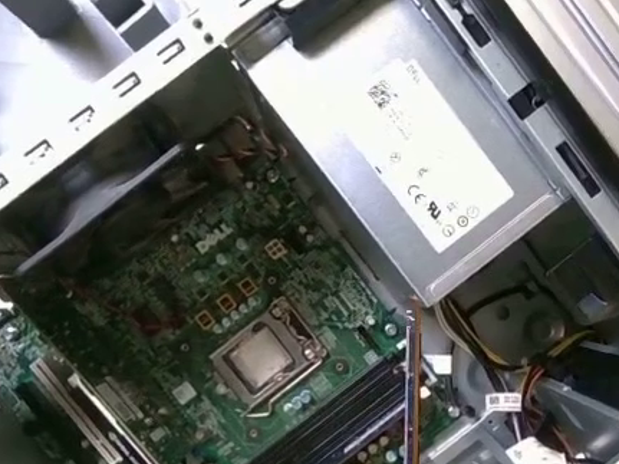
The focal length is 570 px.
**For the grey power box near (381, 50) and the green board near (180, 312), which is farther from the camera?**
green board

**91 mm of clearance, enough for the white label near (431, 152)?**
yes

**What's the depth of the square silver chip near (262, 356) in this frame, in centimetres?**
38.4

